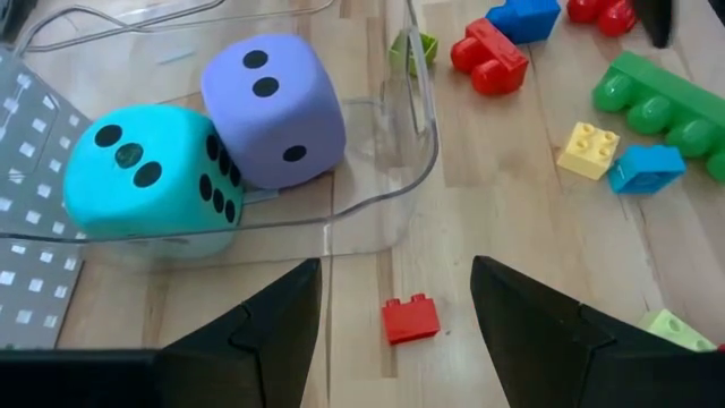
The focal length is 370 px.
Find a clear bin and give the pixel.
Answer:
(414,135)

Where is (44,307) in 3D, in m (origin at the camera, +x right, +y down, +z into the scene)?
(-0.217, 0.068, 0.246)

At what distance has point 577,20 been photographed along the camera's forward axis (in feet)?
1.159

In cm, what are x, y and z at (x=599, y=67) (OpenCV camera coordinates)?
(21.2, -12.7, 32.8)

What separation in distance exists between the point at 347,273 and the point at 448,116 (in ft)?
0.529

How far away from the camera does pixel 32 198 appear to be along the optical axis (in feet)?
0.783

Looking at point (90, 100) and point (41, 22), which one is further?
point (41, 22)

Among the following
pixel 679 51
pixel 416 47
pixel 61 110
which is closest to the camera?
pixel 416 47

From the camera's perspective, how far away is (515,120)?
31.0cm

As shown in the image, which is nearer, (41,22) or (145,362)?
(145,362)

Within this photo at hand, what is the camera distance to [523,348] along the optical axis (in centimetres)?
7.6

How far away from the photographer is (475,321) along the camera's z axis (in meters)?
0.243

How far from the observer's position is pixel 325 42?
36.6 centimetres

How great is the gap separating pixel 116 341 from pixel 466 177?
0.281 meters

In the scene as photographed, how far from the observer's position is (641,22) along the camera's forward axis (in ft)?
0.672

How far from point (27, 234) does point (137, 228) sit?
0.091 meters

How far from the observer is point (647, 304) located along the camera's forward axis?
0.786 feet

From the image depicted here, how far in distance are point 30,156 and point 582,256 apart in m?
0.380
